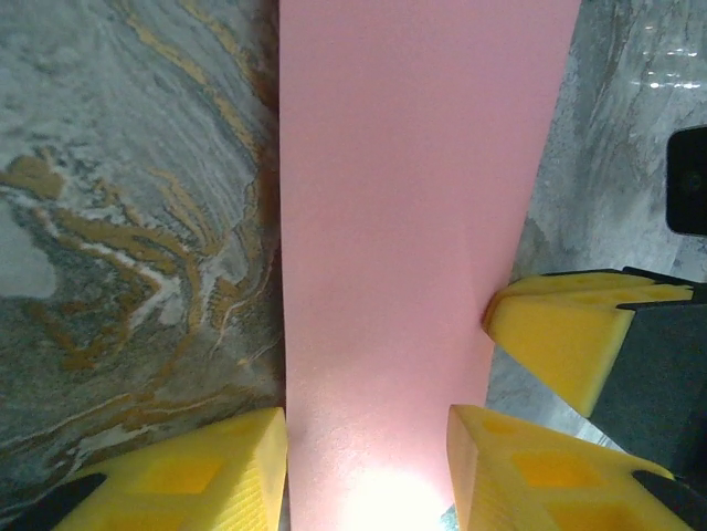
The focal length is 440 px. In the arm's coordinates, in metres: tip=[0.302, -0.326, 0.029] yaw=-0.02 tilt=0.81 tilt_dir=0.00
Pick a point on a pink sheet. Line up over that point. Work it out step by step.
Pink sheet: at (418, 102)
Where the gripper would land: (324, 400)
Offset right in the image ≈ 0.027 m
Offset up in the image ≈ 0.064 m
Image right, in the arm's axes = (cos(yaw), sin(yaw)) = (cos(-0.02), sin(-0.02)) = (1.000, -0.020)
Image up, in the arm's axes = (-sin(yaw), cos(yaw)) = (0.020, 1.000)
Move = offset right × image right + offset up × image up = 0.027 × (1.000, -0.020) + 0.064 × (0.020, 1.000) = (0.028, 0.063) m
New position = tip + move = (0.302, -0.326) + (0.028, 0.063) = (0.330, -0.263) m
Distance to move = √(0.028² + 0.063²) = 0.069 m
Lined up before moving (within 0.02 m)? 0.069 ≥ 0.02, so no
